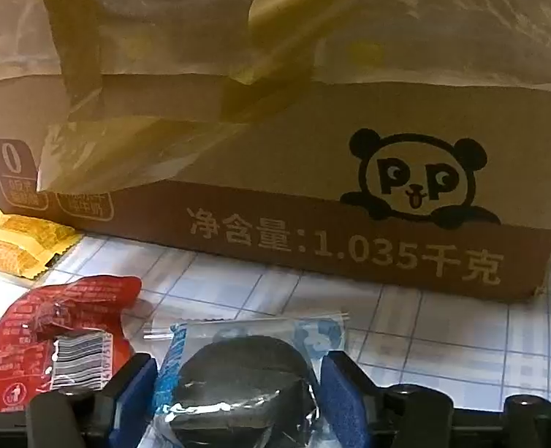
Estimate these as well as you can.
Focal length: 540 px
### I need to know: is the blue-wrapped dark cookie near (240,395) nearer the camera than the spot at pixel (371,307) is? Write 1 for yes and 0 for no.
1

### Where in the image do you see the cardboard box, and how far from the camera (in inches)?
(261,40), 5.7 in

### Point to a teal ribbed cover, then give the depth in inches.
not in view

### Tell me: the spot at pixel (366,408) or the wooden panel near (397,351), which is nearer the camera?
no wooden panel in this image

